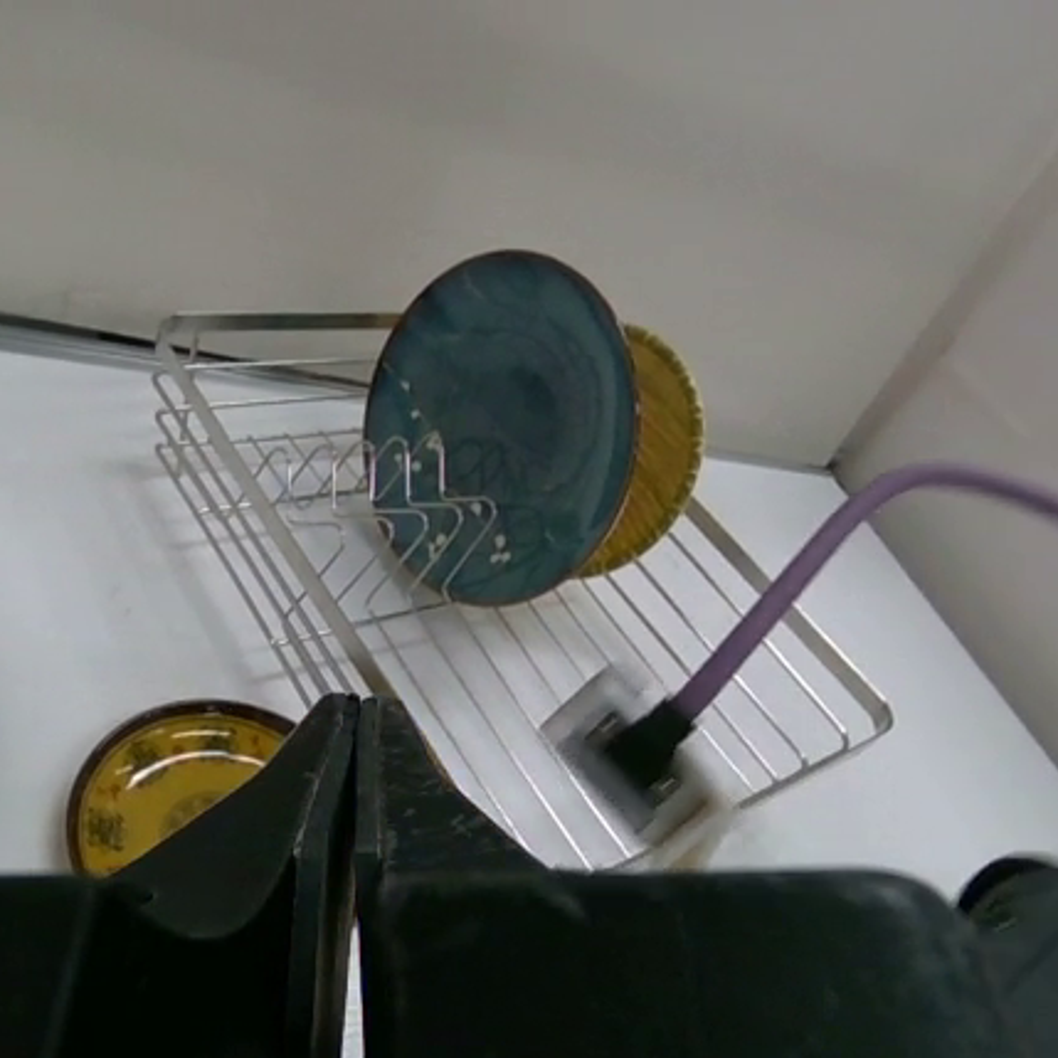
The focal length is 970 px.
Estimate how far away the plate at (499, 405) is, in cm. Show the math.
True span ≈ 20.4 cm
Opposite edges: (501, 252), (501, 602)
Span in the image = 602 - 252 = 350 px
Depth = focal length * true span / span in the image = 970 * 20.4 / 350 = 56.5 cm
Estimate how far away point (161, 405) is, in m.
0.69
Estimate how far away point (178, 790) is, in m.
0.48
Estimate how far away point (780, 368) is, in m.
0.94
